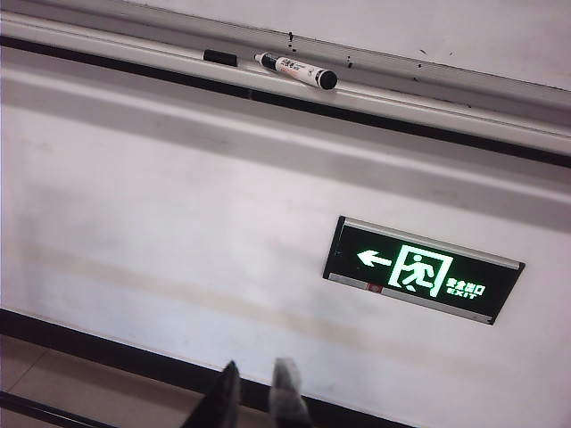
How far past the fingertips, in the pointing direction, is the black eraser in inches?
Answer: 14.8 inches ahead.
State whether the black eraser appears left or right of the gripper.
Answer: Looks like left.
